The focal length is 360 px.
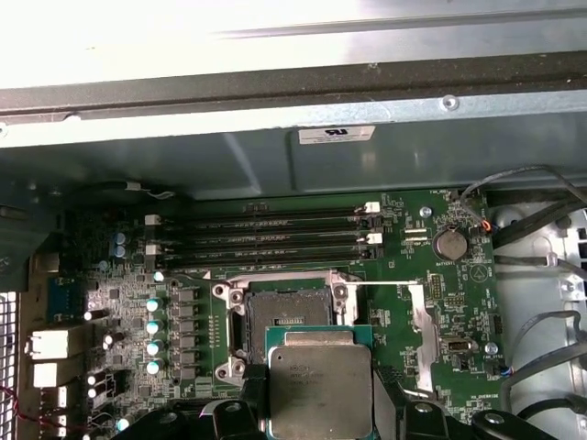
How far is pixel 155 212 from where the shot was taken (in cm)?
25.9

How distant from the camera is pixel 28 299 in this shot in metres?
0.227

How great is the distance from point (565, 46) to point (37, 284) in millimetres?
433

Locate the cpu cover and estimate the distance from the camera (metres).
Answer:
[424,317], 0.244 metres

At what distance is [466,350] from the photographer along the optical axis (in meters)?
0.232

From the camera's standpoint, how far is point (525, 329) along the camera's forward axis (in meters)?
0.251

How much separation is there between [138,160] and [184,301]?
0.352 feet

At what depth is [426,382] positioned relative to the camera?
0.787ft

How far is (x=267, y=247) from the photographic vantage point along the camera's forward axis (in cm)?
25.3

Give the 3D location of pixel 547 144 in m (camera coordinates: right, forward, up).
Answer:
(0.121, 0.171, 0.039)

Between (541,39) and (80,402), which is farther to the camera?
(541,39)

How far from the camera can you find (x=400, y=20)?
298 millimetres

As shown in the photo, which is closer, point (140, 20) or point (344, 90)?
point (344, 90)

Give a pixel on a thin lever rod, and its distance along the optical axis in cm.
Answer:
(375, 284), 24.9 cm

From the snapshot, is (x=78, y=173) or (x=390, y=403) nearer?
(x=390, y=403)

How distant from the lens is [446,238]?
0.245m

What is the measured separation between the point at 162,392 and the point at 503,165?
260 millimetres

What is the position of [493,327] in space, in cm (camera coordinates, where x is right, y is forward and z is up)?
(13.4, 24.0, -6.9)

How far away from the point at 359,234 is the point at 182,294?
0.127 meters
